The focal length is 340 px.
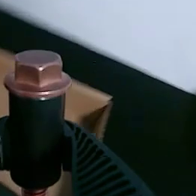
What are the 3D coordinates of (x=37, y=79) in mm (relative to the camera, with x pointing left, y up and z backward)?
(20, 6, -107)

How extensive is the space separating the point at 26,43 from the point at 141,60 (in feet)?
0.469

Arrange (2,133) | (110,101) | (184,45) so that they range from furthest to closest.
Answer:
(184,45)
(110,101)
(2,133)

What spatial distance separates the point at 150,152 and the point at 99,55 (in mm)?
130

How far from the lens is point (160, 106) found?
401mm

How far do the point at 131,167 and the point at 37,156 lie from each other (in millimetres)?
235

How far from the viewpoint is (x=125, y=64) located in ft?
1.432

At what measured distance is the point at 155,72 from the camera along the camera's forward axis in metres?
0.430

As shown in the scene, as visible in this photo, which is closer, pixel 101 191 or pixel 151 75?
pixel 101 191

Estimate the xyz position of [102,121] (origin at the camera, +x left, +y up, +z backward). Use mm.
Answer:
(-4, -23, -339)

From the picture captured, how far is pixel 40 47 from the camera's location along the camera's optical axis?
0.390 meters

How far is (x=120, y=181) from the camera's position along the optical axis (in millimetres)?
97

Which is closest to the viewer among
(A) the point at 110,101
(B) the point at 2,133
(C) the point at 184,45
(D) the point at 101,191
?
(D) the point at 101,191

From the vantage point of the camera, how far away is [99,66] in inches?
15.91

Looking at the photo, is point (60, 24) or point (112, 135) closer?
point (112, 135)

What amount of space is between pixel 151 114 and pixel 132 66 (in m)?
0.076

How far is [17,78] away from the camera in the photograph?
111mm

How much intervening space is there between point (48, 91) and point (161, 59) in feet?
1.055

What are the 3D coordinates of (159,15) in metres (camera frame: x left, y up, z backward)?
(-0.066, 0.089, -0.370)

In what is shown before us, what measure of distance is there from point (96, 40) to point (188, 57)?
109 mm

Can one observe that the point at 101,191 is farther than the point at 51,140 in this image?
No

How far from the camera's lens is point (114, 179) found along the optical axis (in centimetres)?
9.9

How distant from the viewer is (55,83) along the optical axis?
112mm
